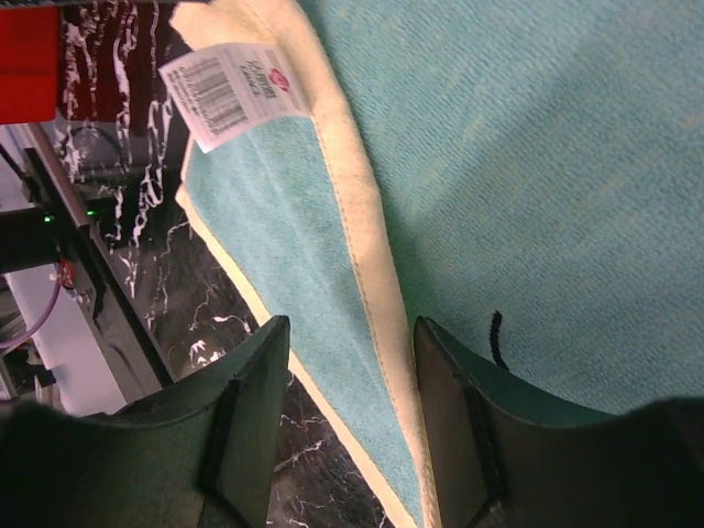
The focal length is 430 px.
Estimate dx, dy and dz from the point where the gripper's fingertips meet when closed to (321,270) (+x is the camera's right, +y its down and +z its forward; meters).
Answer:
(-0.013, -0.019, 0.031)

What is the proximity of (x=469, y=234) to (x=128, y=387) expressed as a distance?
0.455m

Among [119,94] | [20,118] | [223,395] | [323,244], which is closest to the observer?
[223,395]

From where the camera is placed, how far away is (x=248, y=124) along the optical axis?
0.144 m

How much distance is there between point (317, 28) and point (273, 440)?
140 mm

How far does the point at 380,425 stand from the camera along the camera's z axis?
0.635ft

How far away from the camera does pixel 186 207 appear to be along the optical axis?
260mm

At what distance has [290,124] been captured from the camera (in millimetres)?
168

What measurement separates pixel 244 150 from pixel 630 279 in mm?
169

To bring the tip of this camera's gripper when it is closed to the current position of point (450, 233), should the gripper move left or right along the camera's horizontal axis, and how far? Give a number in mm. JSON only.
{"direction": "right", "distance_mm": 32}

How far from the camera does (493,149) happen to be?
0.122 meters

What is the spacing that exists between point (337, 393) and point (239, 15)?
0.164 metres

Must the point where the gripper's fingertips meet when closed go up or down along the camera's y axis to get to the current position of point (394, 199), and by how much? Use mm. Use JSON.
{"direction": "up", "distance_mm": 43}

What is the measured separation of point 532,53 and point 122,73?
0.912ft

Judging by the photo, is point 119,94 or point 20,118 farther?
point 20,118

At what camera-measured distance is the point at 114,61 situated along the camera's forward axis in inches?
11.34

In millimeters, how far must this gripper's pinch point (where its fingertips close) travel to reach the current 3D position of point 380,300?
13

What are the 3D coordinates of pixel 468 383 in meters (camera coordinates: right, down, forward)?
(0.022, 0.023, 0.087)

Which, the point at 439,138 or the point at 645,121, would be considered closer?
the point at 645,121

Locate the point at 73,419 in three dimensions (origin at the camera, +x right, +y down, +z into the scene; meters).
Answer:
(-0.027, 0.014, 0.041)

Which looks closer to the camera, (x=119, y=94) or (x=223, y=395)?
(x=223, y=395)

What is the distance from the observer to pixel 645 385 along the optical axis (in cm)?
11.1

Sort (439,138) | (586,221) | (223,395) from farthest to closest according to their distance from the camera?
1. (439,138)
2. (586,221)
3. (223,395)

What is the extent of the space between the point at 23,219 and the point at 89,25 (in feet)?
0.767

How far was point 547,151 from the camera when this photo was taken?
113 mm

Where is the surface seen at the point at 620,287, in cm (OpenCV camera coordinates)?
(6.7, 0.5, 10.8)

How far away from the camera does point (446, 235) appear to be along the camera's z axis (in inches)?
5.50
